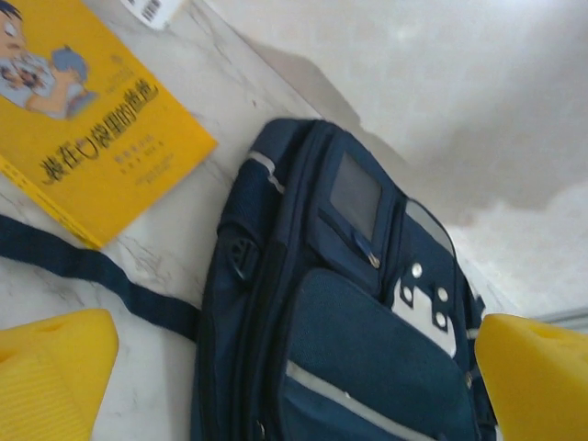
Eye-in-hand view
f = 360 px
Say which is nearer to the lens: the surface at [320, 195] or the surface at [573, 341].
Should be the surface at [573, 341].

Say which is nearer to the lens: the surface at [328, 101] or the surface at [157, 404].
Should be the surface at [157, 404].

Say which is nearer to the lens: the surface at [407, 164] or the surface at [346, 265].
Should be the surface at [346, 265].

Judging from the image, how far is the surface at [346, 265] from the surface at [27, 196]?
They're about 250 millimeters apart.

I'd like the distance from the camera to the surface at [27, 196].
About 224 millimeters from the camera.

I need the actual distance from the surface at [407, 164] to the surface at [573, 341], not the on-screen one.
I get 518 millimeters.

